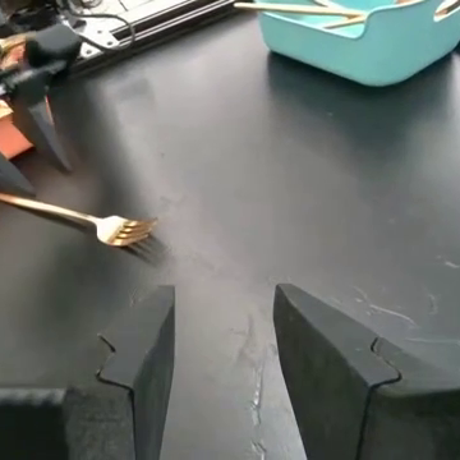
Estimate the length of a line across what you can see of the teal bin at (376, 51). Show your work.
Actual span ≈ 18.6 cm
Opposite edges: (266, 42), (458, 42)
Apparent span = 458 − 266 = 192 px
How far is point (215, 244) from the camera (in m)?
0.306
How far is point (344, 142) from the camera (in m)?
0.352
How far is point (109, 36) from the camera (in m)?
0.569
